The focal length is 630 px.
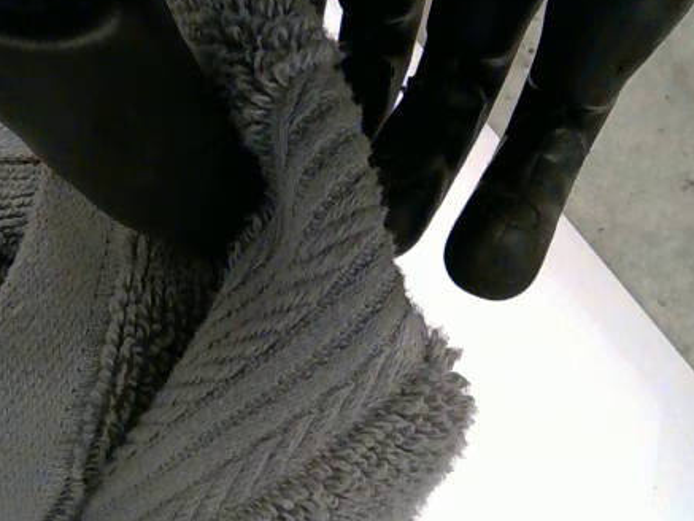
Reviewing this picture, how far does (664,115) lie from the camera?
2.046 ft

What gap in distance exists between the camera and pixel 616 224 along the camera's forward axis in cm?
66.4

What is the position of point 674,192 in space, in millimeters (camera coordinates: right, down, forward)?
(315, -64, 635)

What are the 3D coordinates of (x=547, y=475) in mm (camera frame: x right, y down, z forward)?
(101, 109, 317)

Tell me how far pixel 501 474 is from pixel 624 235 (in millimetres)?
447

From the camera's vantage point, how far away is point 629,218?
25.86 inches

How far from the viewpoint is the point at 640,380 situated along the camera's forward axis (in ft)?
1.668

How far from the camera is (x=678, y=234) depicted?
25.23 inches

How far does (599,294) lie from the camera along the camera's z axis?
1.922ft

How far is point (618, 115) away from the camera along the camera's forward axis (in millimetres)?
640

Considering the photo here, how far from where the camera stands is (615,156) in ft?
2.134

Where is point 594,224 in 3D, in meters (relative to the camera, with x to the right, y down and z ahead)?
(0.256, -0.036, 0.673)

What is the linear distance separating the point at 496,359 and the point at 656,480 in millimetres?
158

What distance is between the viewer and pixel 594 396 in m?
0.420
